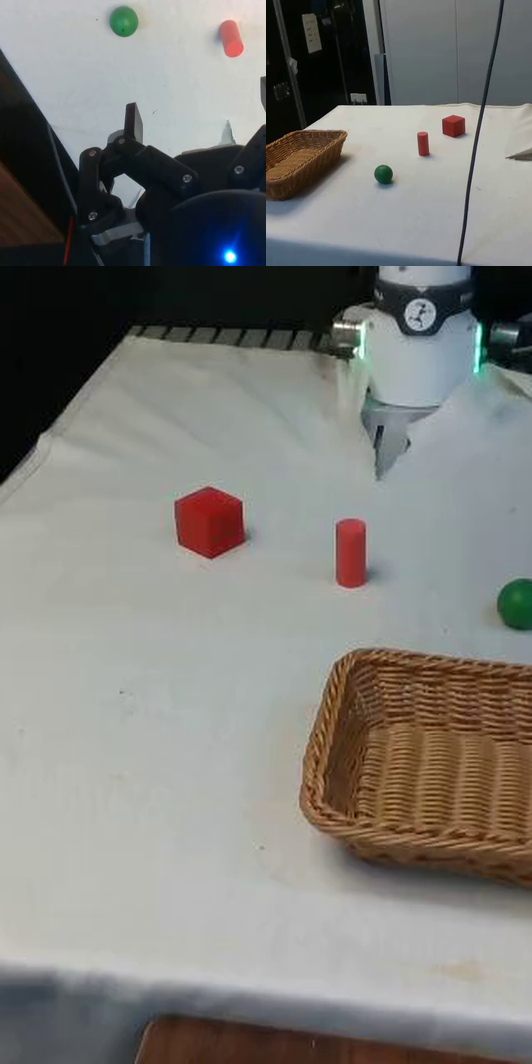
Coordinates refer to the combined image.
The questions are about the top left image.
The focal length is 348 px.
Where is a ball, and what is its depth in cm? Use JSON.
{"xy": [123, 20], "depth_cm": 52.0}
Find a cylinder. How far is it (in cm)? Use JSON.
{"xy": [231, 38], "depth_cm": 52.5}
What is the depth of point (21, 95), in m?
1.592
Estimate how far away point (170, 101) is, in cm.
69.2
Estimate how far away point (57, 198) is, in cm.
153.6
